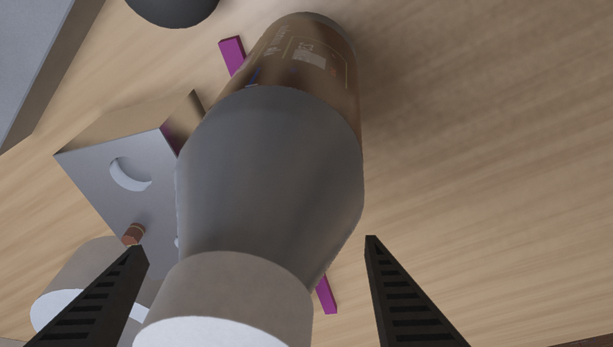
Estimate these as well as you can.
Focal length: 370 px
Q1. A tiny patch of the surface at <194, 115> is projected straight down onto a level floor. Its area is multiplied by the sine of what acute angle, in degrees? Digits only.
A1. 0

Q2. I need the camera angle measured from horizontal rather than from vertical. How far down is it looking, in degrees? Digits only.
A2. 55

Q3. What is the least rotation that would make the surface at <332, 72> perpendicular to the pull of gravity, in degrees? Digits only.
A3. 90

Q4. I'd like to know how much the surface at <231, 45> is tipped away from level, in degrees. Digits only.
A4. 0

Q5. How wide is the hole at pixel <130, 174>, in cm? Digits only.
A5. 2

